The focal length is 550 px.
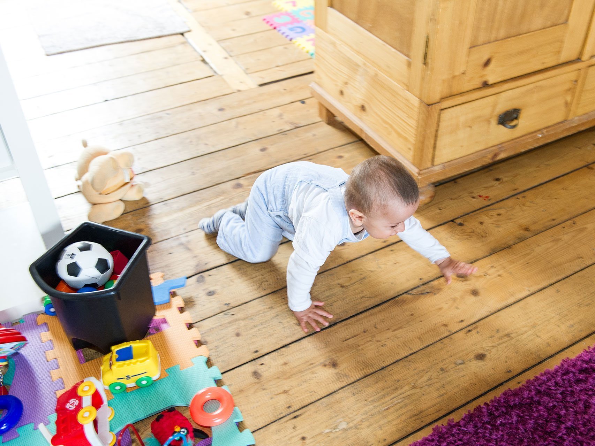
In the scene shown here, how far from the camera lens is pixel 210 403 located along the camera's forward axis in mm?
1139

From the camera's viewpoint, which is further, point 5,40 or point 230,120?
point 5,40

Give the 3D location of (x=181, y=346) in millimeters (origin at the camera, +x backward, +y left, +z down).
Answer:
(-1263, 267, 286)

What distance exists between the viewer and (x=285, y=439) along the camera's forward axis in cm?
109

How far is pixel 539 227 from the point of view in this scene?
1.57 m

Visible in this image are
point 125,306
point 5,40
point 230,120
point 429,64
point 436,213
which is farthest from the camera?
point 5,40

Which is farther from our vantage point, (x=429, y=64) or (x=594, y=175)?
(x=594, y=175)

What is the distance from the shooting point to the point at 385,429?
1.10 metres

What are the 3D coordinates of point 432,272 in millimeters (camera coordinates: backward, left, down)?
(-1444, -358, 131)

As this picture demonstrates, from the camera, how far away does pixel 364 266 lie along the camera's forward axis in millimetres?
1469

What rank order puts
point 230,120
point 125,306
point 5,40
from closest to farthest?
1. point 125,306
2. point 230,120
3. point 5,40

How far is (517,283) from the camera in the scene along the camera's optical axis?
1.40 metres

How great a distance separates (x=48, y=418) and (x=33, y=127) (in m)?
1.28

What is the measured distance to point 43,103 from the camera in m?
2.15

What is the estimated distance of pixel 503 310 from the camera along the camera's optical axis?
133 centimetres

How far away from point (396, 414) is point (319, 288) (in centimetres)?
39

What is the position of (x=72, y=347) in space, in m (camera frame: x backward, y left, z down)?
(-1.25, 0.52, 0.29)

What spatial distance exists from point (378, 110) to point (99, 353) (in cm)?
103

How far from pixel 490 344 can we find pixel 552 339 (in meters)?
0.15

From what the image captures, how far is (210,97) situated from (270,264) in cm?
97

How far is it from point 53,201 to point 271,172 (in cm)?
59

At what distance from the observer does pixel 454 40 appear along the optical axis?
1.34m

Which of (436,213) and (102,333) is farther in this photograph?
(436,213)
